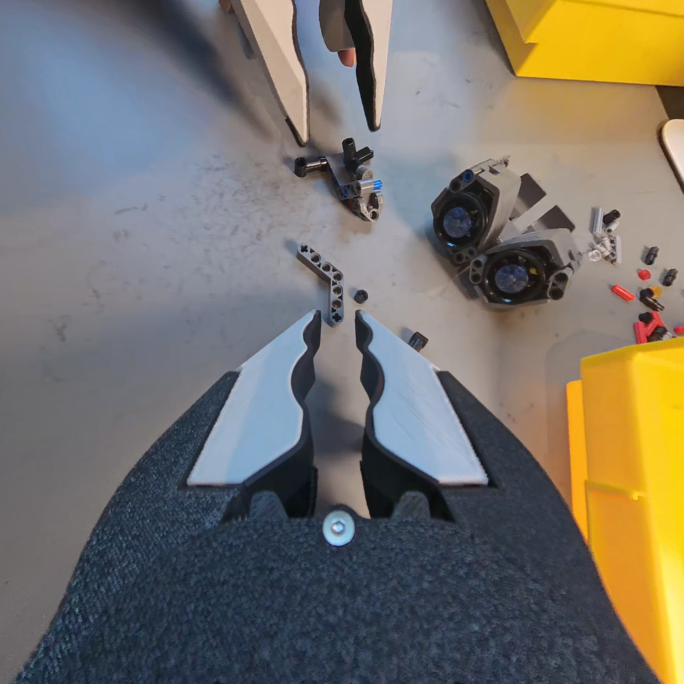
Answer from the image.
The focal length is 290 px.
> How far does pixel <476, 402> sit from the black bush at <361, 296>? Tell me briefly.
99 mm or so.
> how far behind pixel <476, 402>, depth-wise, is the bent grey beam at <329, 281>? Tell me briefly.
Something like 80 mm.
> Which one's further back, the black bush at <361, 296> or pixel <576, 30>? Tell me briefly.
I think pixel <576, 30>.
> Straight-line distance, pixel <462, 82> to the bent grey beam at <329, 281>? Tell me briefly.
Straight line: 211 mm.
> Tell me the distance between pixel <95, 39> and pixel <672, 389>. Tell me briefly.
390 mm or so.
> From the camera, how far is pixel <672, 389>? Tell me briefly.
The camera is 158 mm from pixel <672, 389>.
